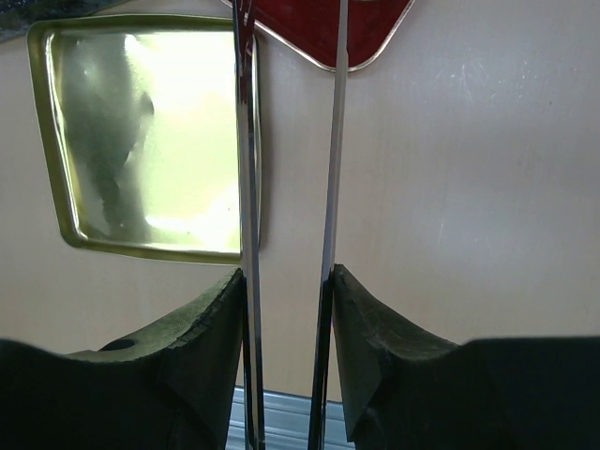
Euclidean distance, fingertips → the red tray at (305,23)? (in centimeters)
Around 17.9 centimeters to the red tray.
